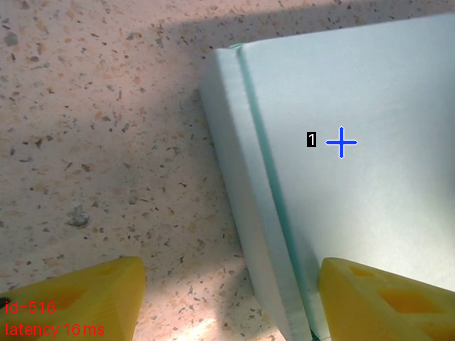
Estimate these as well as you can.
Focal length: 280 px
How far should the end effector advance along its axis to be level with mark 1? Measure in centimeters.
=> about 2.6 centimetres
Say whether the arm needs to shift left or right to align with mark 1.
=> right
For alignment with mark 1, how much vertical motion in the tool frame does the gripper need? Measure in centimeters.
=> up 3.7 centimetres
